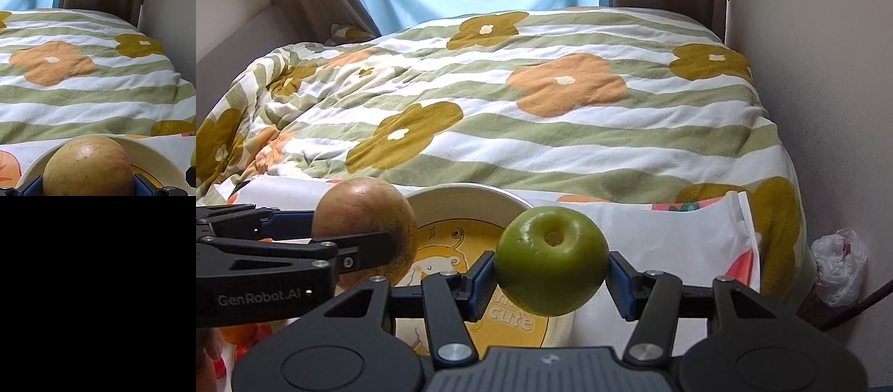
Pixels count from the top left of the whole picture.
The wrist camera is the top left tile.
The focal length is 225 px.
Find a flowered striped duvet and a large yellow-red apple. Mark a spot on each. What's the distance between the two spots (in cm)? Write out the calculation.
Flowered striped duvet: pixel (31, 75), depth ≈ 66.9 cm
Large yellow-red apple: pixel (88, 185), depth ≈ 11.7 cm
Offset across the image ≈ 25.9 cm
Depth offset = 66.9 - 11.7 = 55.2 cm
Straight-line distance = √(offset across the image² + depth offset²) = √(25.9² + 55.2²) = 61.0 cm
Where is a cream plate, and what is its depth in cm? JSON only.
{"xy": [155, 159], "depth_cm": 25.9}
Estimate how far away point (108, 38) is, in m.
0.919
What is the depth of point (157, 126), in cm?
59.3
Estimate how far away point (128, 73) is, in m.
0.750
